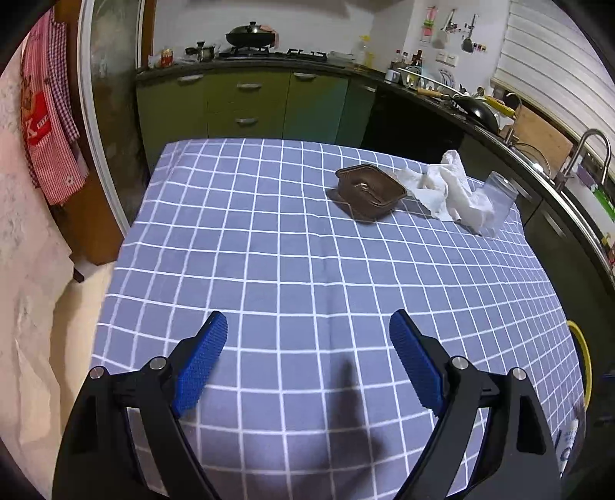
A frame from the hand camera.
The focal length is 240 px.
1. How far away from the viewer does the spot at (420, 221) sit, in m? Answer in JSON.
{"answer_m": 0.262}
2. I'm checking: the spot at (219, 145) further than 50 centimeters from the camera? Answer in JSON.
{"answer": false}
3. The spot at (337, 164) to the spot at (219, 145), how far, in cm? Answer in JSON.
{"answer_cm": 15.5}
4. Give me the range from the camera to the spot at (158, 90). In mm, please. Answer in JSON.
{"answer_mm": 820}
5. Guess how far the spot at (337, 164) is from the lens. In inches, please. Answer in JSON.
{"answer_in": 11.4}
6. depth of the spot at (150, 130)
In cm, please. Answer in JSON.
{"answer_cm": 96.4}
